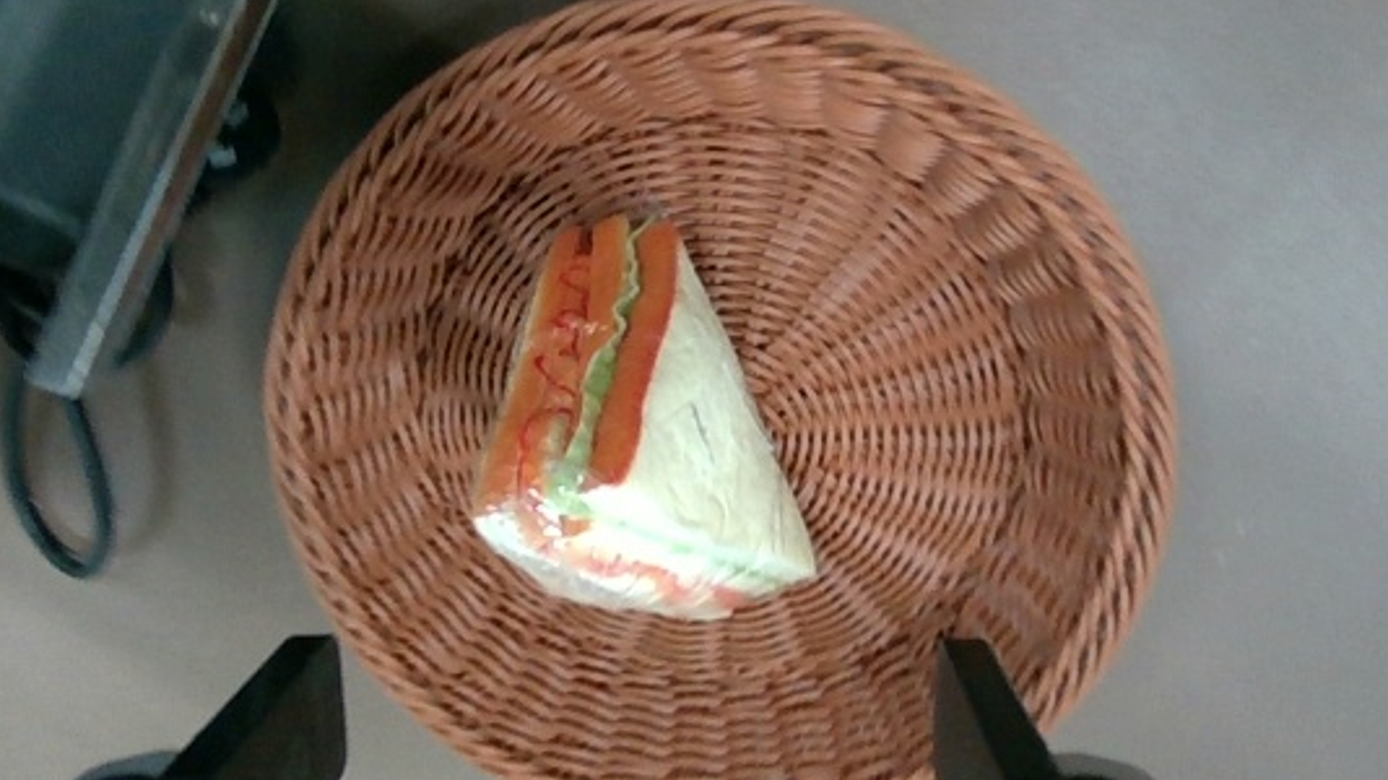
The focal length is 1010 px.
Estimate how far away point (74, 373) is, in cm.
30.4
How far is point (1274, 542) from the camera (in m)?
0.369
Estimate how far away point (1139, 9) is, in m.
0.321
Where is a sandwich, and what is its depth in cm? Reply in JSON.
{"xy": [638, 435], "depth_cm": 25.5}
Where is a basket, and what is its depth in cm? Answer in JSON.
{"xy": [976, 347], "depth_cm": 34.6}
